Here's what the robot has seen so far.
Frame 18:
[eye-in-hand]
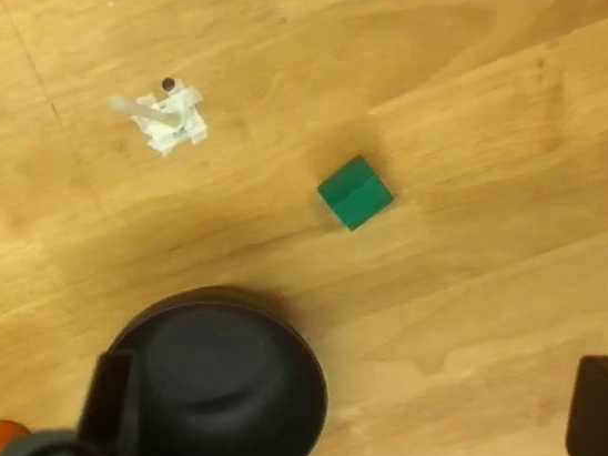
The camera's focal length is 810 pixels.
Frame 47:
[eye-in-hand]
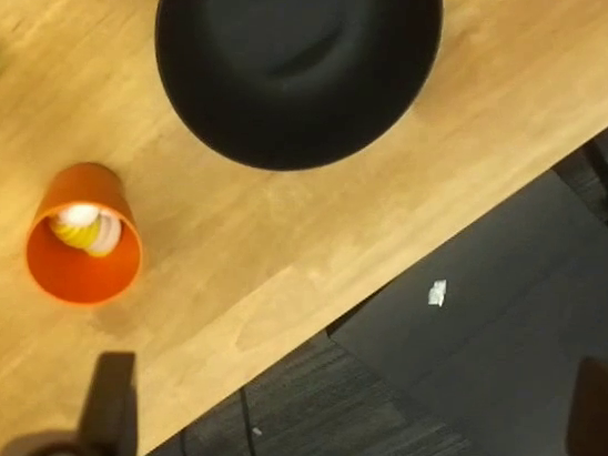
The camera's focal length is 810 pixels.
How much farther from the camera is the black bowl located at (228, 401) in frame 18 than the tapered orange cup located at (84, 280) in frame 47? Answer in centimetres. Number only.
9.4

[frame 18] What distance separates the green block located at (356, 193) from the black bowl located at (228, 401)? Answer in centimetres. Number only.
20.3

